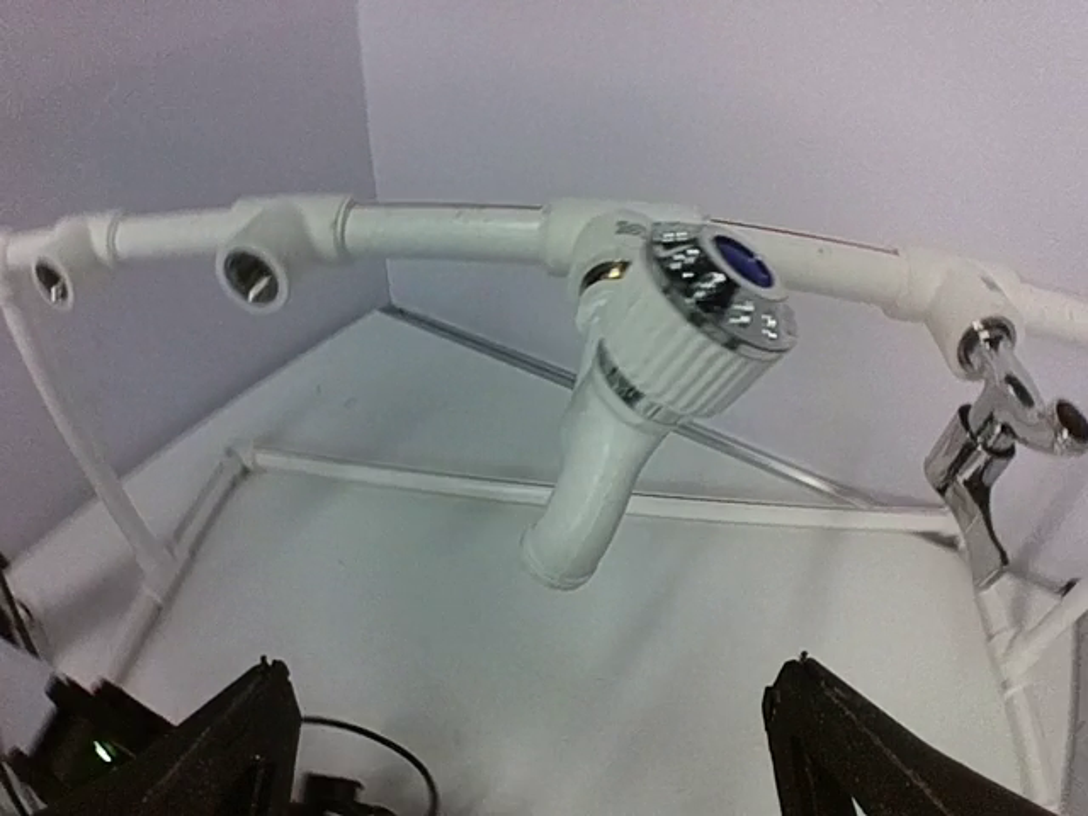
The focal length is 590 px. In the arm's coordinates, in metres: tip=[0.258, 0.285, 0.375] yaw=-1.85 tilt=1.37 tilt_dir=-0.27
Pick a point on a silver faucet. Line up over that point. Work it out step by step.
Silver faucet: at (1014, 408)
Where the gripper would land: below the image
Gap right in the image ≈ 0.178 m
Gap up in the image ≈ 0.090 m
Image right, in the arm's axes = (cos(yaw), sin(yaw)) = (cos(-1.85), sin(-1.85)) = (-0.276, -0.961)
Image up, in the arm's axes = (-sin(yaw), cos(yaw)) = (0.961, -0.276)
Move = gap right * image right + gap up * image up = 0.178 * (-0.276, -0.961) + 0.090 * (0.961, -0.276) = (0.037, -0.196) m
Goal = tip + move = (0.258, 0.285) + (0.037, -0.196) = (0.295, 0.089) m
Length of the move = sqrt(0.037^2 + (-0.196)^2) = 0.199 m
Lined up to begin with (within 0.02 m)? 0.199 >= 0.02, so no
